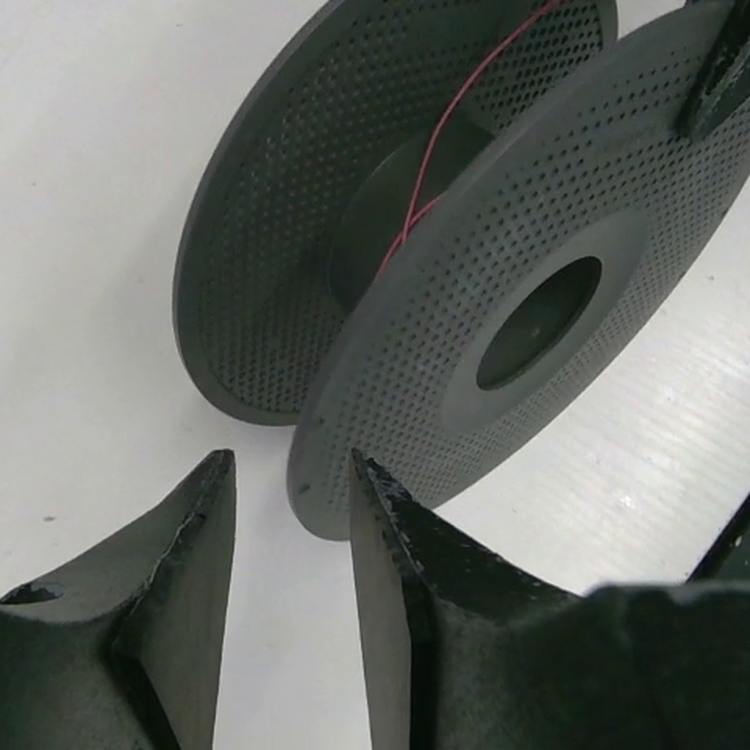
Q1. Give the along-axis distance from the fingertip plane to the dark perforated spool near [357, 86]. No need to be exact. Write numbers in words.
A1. ten centimetres

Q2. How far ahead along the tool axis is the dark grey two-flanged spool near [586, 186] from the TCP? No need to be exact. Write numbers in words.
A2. six centimetres

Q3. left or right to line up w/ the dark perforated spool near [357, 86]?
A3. right

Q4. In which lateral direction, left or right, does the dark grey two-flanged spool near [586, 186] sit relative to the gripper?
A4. right

